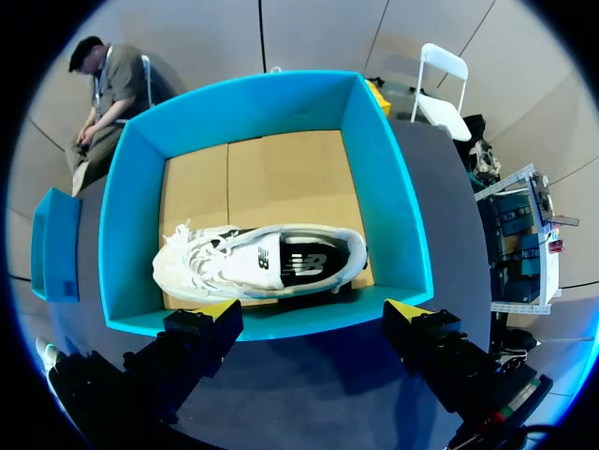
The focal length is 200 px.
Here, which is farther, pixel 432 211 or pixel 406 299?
pixel 432 211

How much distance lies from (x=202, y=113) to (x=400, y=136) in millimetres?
380

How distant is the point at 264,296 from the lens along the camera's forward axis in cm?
17.5

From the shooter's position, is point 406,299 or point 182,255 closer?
point 406,299

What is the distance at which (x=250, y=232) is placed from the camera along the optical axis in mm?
188

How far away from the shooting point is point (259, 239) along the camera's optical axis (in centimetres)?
18.8

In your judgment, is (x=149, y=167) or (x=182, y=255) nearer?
(x=182, y=255)

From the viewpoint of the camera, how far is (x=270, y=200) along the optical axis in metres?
0.30

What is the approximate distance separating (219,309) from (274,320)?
3.87 inches

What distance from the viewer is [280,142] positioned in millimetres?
323

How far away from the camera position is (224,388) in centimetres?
23.2

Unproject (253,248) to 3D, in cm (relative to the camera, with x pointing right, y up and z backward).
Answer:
(-5.8, -1.8, -18.6)

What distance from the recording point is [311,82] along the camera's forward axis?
21.8 centimetres

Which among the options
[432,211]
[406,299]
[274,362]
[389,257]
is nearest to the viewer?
[406,299]

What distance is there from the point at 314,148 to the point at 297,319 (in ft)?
0.90

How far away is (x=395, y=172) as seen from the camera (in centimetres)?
19.1

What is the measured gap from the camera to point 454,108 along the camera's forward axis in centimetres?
92.2

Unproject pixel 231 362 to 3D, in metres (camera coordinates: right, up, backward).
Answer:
(-0.130, -0.211, -0.246)

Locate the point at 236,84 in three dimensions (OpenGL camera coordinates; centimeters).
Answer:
(-10.2, 19.4, -19.6)

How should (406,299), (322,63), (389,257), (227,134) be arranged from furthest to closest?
1. (322,63)
2. (227,134)
3. (389,257)
4. (406,299)

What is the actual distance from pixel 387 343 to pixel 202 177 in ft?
1.39

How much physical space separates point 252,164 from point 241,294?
0.22 metres

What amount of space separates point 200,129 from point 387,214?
0.32 metres
